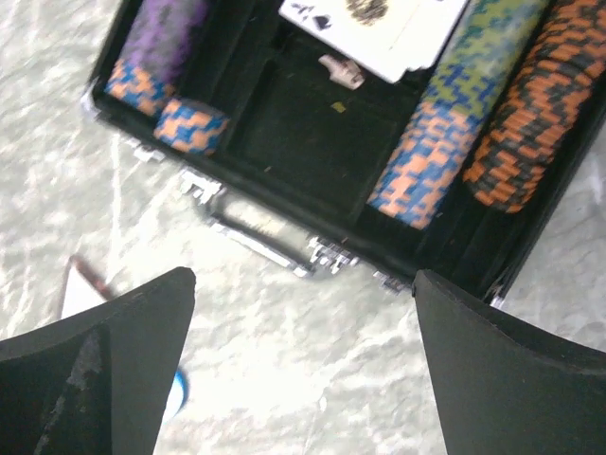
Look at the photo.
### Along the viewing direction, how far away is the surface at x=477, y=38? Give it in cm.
That's 22.0 centimeters.

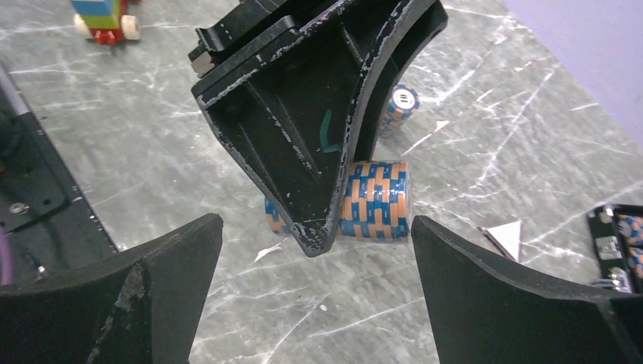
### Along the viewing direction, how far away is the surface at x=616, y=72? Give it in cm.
That's 51.8 centimeters.

